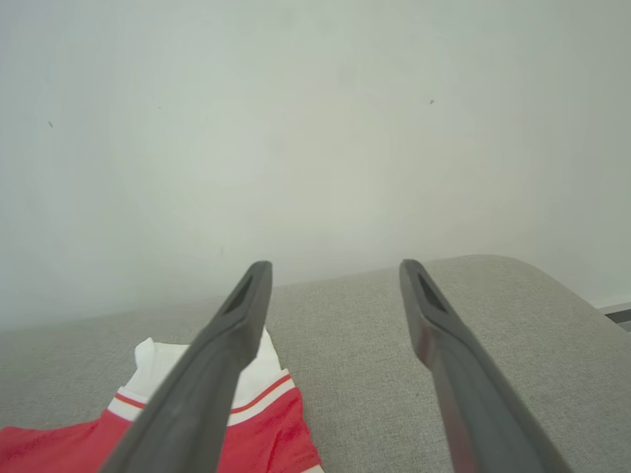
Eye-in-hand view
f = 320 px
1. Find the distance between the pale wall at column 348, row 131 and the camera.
19.0 in
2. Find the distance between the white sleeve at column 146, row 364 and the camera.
10.8 in
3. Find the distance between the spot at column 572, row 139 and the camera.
18.8 in
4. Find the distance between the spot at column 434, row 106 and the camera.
18.3 in
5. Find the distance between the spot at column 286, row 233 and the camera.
21.8 in
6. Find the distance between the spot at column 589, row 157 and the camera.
19.3 in
